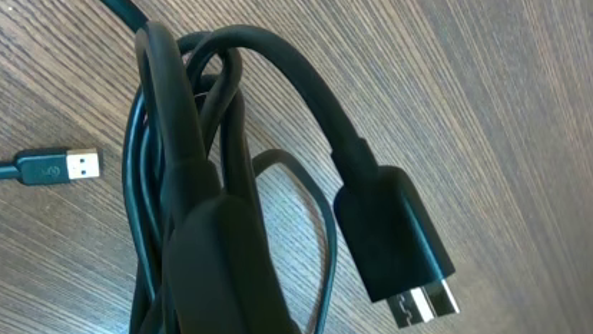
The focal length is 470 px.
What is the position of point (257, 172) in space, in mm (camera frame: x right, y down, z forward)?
(-20, 3, 237)

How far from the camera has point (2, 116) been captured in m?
0.173

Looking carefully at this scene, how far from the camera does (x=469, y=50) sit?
27.0 centimetres

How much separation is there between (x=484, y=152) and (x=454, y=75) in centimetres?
6.8

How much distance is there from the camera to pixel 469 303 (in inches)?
15.03

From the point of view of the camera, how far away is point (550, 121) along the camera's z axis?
33.1 centimetres

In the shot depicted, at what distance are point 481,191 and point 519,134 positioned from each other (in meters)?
0.045

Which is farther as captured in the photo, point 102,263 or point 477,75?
point 477,75

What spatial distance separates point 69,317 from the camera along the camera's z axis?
221 mm

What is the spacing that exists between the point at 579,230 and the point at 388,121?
0.256m

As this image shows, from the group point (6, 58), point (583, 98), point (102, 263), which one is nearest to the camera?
point (6, 58)

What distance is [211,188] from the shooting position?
0.075 metres

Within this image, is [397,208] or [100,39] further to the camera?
[100,39]

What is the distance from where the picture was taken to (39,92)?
0.176m

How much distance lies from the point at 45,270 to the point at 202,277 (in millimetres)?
175

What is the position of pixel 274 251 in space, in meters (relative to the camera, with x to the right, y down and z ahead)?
(-0.013, 0.048, 0.264)

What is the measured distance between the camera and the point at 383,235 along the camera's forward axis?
0.085 m

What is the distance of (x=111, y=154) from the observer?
7.84 inches

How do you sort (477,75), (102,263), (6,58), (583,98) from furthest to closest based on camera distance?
(583,98), (477,75), (102,263), (6,58)

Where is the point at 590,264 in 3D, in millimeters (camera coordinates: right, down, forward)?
(276, 92, 450)

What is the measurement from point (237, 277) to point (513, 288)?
0.400 meters

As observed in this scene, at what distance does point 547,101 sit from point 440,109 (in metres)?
0.094

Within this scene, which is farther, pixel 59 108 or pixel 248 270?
pixel 59 108
